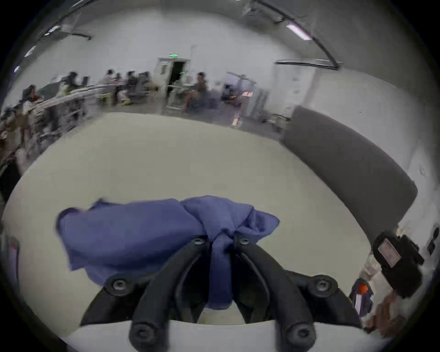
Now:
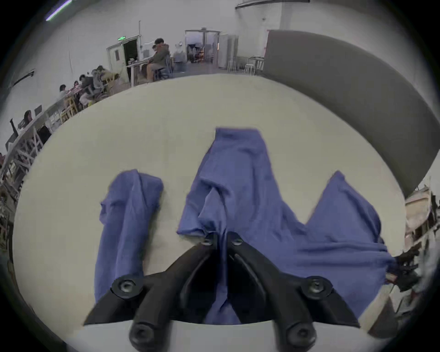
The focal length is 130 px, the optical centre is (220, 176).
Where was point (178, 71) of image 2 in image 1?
[209, 108]
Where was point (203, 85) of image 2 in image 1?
[240, 143]
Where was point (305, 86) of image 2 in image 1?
[309, 159]
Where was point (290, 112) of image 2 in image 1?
[290, 180]
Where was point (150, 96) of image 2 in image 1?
[205, 138]
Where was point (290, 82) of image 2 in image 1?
[299, 153]
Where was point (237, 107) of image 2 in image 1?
[261, 170]
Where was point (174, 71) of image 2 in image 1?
[206, 107]
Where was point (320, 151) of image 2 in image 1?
[300, 206]
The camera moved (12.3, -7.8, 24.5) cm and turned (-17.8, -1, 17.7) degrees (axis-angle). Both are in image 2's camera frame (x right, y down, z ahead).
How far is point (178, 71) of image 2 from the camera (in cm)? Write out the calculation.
Match in image 1: (209, 108)
Lens distortion: too large to triangulate
Depth by eye ≈ 407.4 cm
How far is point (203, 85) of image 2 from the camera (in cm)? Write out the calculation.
Match in image 1: (240, 143)
Lens distortion: too large to triangulate
Depth by eye ≈ 55.5 cm
